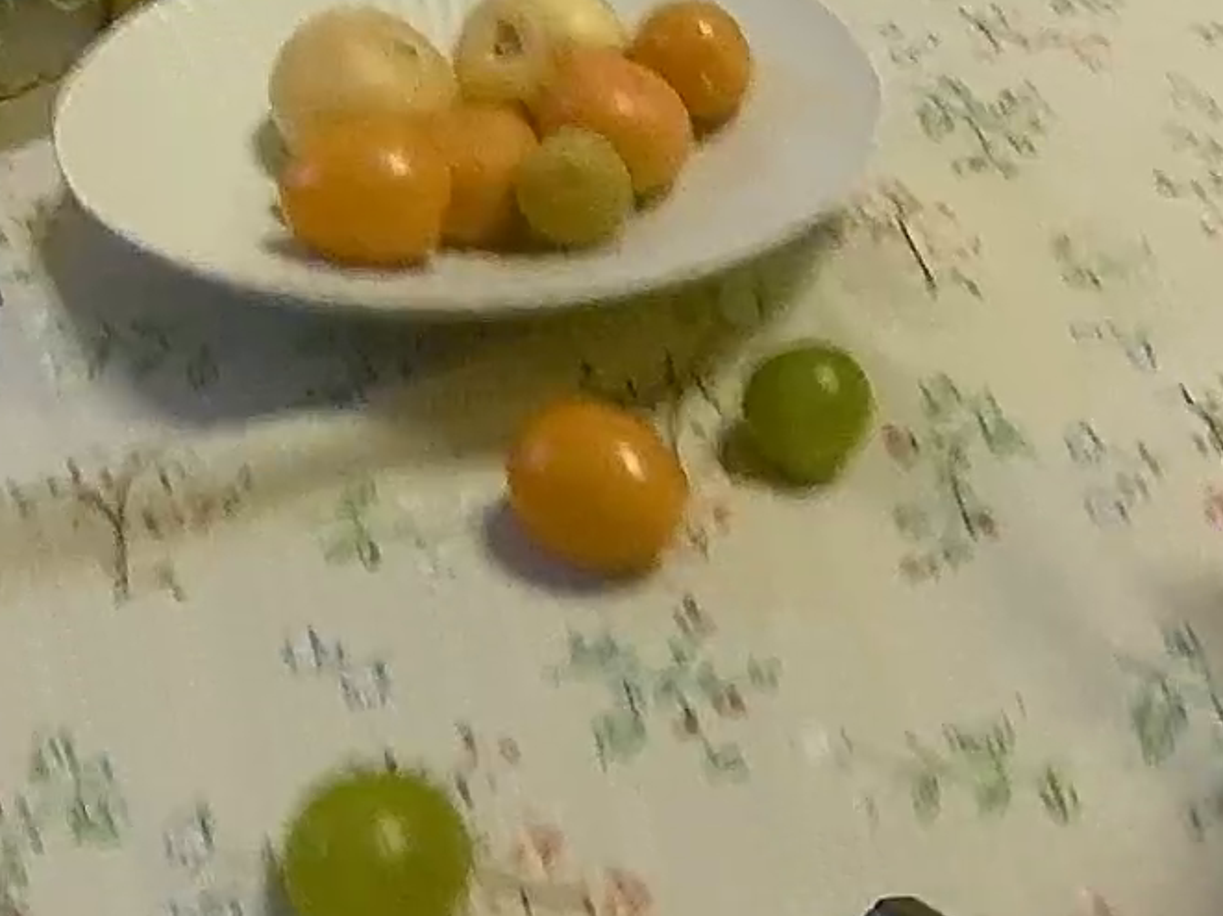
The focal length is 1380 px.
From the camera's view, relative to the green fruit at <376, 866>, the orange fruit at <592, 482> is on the right.
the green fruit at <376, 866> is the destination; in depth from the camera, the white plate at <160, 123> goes closer
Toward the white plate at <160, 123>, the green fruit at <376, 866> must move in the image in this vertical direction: up.
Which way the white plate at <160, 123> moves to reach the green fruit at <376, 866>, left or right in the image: right.
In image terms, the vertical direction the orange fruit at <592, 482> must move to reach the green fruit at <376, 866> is down.
